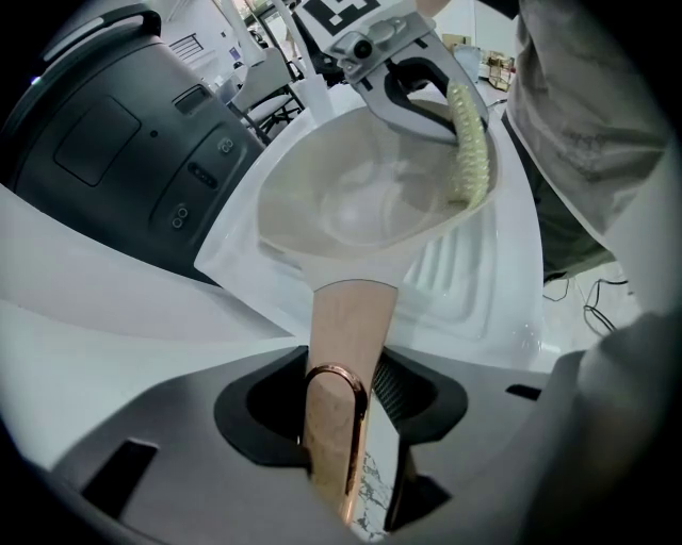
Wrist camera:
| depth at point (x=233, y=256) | 23 cm |
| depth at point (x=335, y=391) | 7 cm |
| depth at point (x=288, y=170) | 25 cm |
